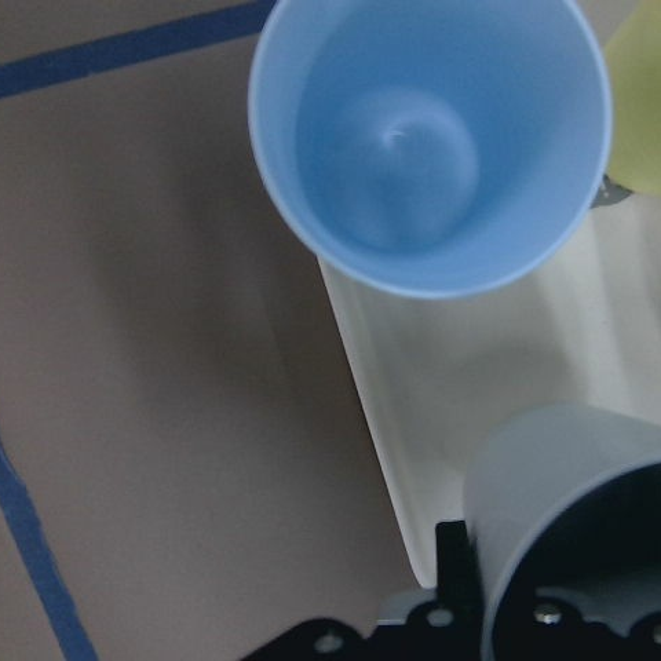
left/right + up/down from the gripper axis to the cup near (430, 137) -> left: 1.2 cm, then up: 11.5 cm
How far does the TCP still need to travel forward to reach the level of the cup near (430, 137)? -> 6.2 cm
